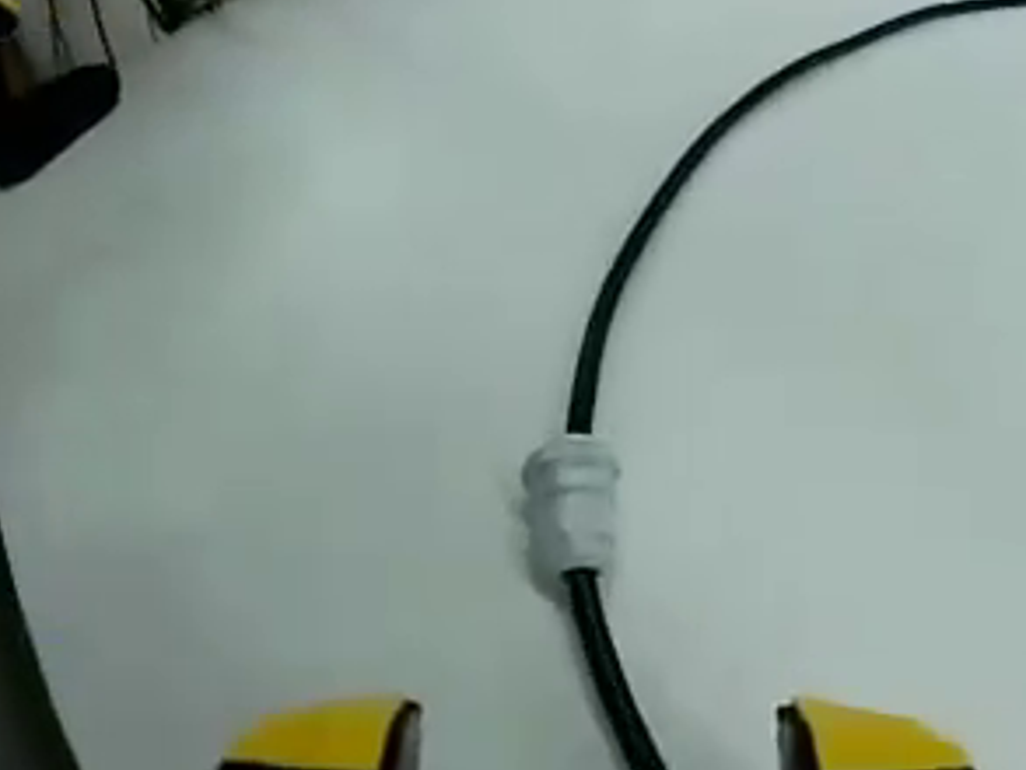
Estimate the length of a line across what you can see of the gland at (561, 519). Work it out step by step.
Physical size ≈ 2.2 cm
Endpoints: (523, 519), (614, 519)
Size in the image = 614 − 523 = 91 px
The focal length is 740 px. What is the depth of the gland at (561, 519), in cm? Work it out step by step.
Depth = focal length × physical size ÷ size in the image = 740 × 2.2 ÷ 91 = 17.9 cm
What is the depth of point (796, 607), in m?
0.162
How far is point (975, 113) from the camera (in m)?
0.274
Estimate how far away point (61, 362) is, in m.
0.227
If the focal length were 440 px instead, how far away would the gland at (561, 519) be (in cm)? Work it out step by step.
Depth = focal length × physical size ÷ size in the image = 440 × 2.2 ÷ 91 = 10.6 cm
